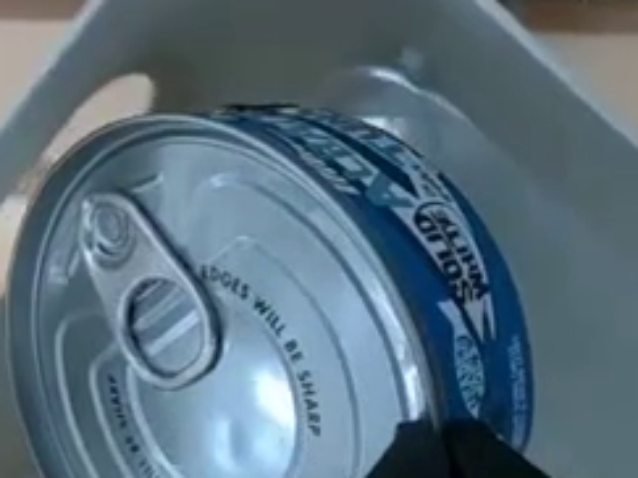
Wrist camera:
Query: Compute the depth of point column 636, row 56 in camera coordinates. A rough figure will do. Say it as you would aloud.
Result: Seven inches.
Query: Depth of point column 571, row 135 from the viewer? A rough figure will do. Say it as you would aloud.
Result: Seven inches.
Query: Could you tell me how far apart point column 213, row 332 and point column 571, row 135 really are? A rough figure will do. Say it as you would aloud.
Result: Four inches.
